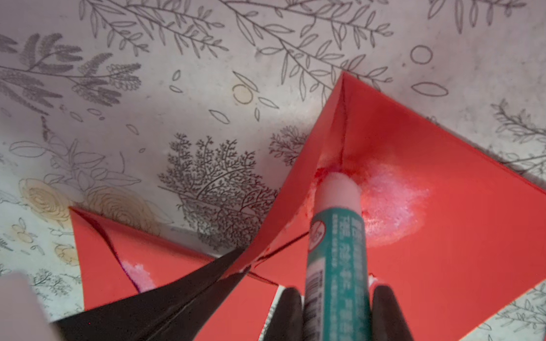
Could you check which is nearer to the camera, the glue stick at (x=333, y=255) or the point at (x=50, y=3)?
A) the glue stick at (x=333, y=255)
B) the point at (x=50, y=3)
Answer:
A
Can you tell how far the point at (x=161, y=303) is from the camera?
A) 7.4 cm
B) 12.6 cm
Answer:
B
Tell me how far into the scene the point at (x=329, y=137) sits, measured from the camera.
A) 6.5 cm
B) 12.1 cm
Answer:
B
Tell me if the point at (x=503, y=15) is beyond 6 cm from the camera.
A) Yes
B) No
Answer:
A
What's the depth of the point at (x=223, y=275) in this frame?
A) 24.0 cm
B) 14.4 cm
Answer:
B
